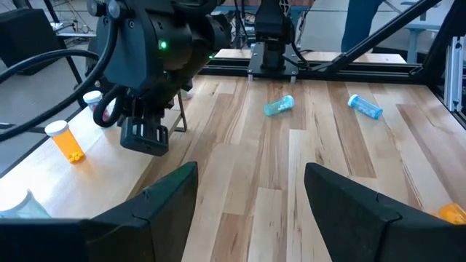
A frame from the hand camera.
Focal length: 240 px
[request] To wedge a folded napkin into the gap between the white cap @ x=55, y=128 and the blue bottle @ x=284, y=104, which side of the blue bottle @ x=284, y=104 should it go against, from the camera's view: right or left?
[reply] left
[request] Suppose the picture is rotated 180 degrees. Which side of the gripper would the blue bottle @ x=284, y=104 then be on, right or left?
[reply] left
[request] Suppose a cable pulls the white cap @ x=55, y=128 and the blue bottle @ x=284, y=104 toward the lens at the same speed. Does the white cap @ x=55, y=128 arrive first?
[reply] yes
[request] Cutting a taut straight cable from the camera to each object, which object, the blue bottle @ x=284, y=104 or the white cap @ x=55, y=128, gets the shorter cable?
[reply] the white cap
